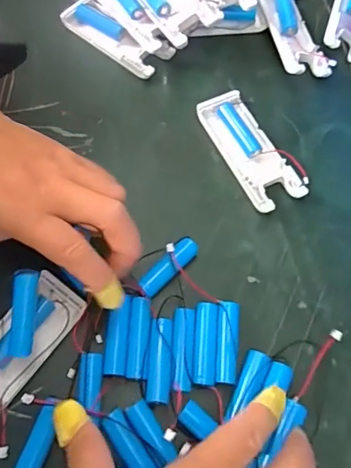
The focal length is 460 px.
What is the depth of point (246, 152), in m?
0.363
